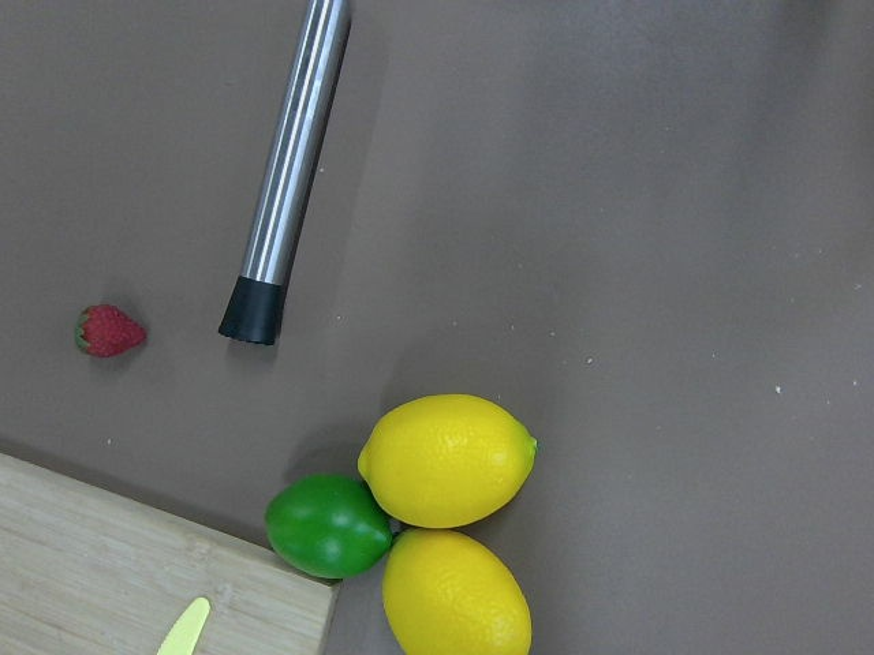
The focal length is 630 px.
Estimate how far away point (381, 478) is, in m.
0.311
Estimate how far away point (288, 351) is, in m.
0.378
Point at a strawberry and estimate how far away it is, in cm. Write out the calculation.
Pixel: (107, 333)
Edge pixels: (110, 304), (110, 356)
Apparent size = 356 - 304 = 52 px
True size ≈ 3.1 cm
Distance from the camera = focal length * true size / apparent size = 630 * 3.1 / 52 = 37.6 cm
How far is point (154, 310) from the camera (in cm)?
39.2
